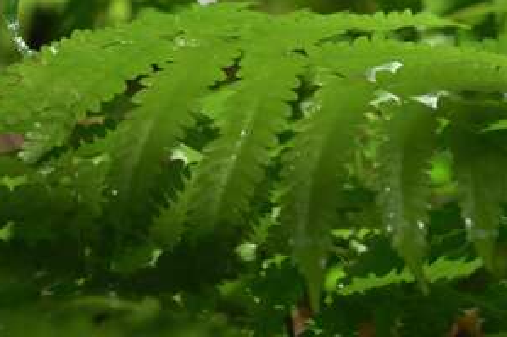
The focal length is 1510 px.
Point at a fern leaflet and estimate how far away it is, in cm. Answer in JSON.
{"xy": [323, 171], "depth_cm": 38.6}
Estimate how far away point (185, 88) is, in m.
0.413
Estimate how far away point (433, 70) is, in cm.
42.2
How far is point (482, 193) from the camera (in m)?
0.385
